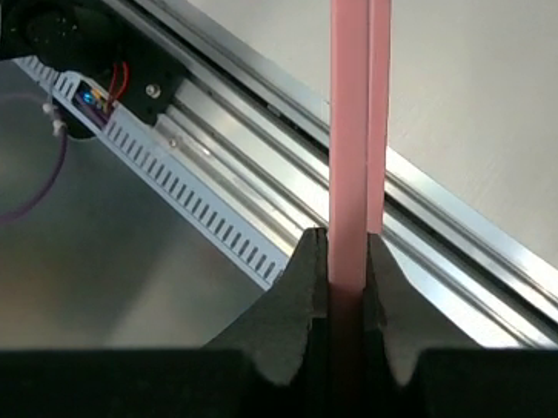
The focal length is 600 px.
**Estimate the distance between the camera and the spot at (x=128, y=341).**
The z-distance from the camera to the spot at (x=128, y=341) is 64.4 cm.

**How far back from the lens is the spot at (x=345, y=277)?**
The z-distance from the camera to the spot at (x=345, y=277) is 10.6 cm.

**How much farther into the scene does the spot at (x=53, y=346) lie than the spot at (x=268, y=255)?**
Relative to the camera, the spot at (x=53, y=346) is deeper than the spot at (x=268, y=255) by 14.5 cm.

